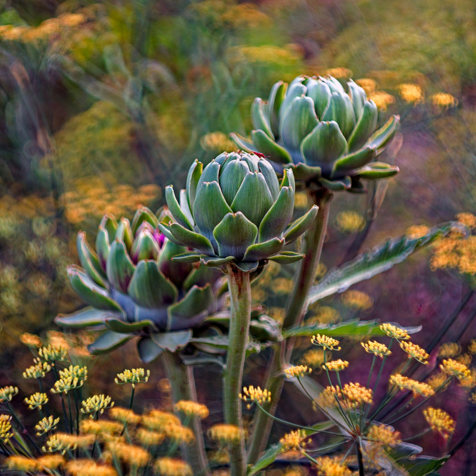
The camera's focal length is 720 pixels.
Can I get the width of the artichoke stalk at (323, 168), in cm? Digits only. 10.3
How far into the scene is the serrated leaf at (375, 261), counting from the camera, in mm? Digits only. 474
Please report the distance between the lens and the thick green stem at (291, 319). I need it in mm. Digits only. 454
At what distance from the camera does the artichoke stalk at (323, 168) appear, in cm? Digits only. 44.0
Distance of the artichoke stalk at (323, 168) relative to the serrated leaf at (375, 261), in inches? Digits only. 3.1
